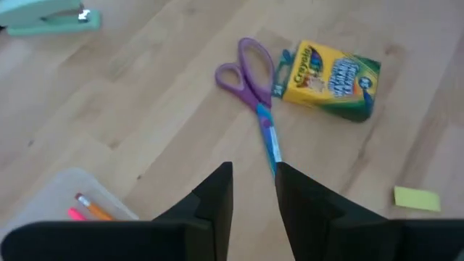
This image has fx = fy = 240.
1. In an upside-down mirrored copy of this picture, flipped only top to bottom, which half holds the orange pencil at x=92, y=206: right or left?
left
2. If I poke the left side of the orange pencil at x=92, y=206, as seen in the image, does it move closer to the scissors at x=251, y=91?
yes
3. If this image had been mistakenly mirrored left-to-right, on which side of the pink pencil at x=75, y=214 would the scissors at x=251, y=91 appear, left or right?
left
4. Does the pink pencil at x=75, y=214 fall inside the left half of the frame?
yes
